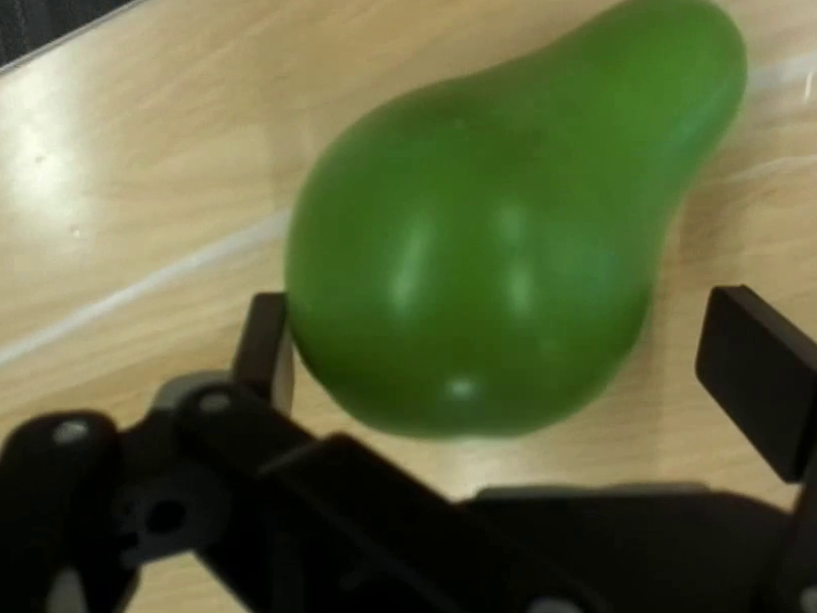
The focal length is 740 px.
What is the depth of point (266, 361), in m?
0.124
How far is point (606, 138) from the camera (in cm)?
13.0
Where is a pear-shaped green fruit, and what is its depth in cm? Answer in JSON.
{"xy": [489, 197], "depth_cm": 11.8}
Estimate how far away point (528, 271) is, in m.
0.117
